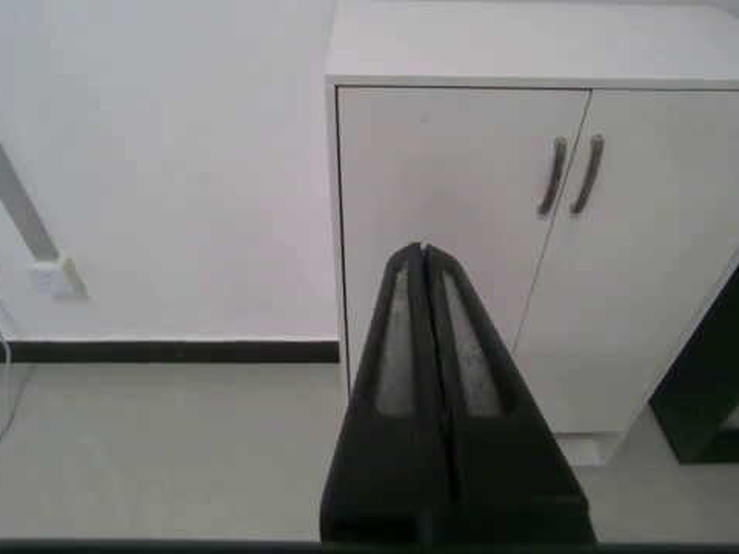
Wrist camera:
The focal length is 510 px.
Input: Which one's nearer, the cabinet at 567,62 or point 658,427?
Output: cabinet at 567,62
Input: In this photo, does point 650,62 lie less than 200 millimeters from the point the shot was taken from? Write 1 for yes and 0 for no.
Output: 0
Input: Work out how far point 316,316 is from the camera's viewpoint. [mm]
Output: 1039
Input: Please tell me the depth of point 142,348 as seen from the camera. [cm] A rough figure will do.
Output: 108
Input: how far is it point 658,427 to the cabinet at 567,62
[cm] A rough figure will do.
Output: 84
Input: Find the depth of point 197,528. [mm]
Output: 866
